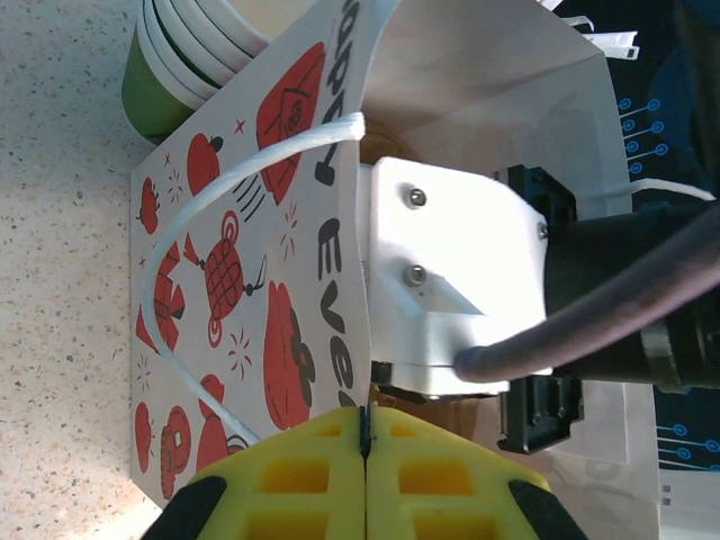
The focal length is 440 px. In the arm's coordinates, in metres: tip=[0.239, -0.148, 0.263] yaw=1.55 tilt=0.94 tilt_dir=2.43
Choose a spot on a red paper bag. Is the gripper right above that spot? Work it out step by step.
Red paper bag: at (242, 281)
Where the gripper would land: (111, 381)
Error right in the image ≈ 0.008 m
Error up in the image ≈ 0.043 m
Image right, in the arm's axes = (cos(yaw), sin(yaw)) = (cos(1.55), sin(1.55)) = (0.021, 1.000)
Image up, in the arm's axes = (-sin(yaw), cos(yaw)) = (-1.000, 0.021)
Move = error right × image right + error up × image up = 0.008 × (0.021, 1.000) + 0.043 × (-1.000, 0.021) = (-0.043, 0.009) m
Goal = tip + move = (0.239, -0.148) + (-0.043, 0.009) = (0.196, -0.139) m
Distance to move = √((-0.043)² + 0.009²) = 0.044 m
Lined up (within 0.02 m)? 0.044 ≥ 0.02, so no
